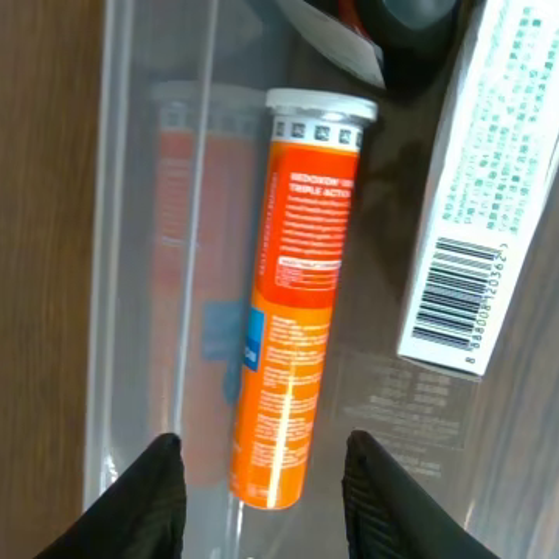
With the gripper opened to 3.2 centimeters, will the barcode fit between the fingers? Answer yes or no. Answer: yes
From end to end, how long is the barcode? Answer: The estimate for the length of the barcode is 2.5 centimeters.
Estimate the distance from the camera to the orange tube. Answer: The camera sees the orange tube at a depth of 15.6 centimeters.
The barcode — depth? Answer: In camera coordinates, the barcode has a depth of 12.3 centimeters.
